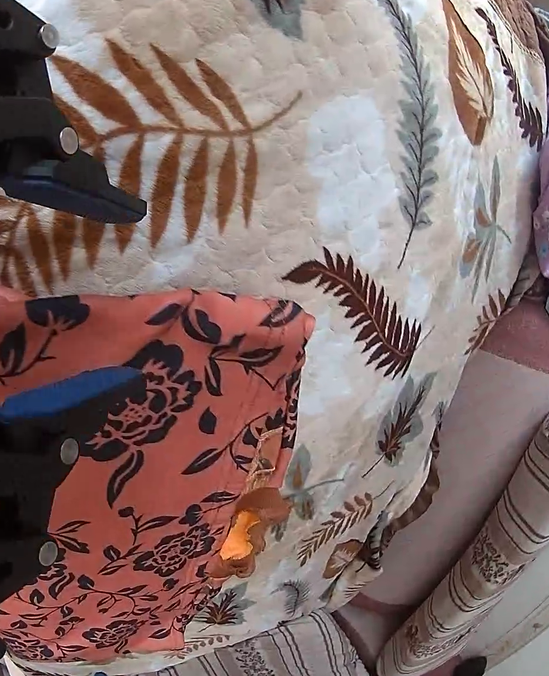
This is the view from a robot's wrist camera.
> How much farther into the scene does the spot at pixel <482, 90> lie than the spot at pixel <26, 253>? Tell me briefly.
Depth difference is 14.5 cm.
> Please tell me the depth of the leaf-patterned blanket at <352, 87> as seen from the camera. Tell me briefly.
Maybe 19.2 cm.
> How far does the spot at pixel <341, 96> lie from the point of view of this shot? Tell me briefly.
Its depth is about 19.0 cm.
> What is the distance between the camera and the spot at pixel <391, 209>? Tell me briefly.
The camera is 26.0 cm from the spot at pixel <391, 209>.
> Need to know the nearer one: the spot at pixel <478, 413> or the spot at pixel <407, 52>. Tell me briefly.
That would be the spot at pixel <407, 52>.
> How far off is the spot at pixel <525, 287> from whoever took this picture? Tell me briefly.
Depth: 46.6 cm.
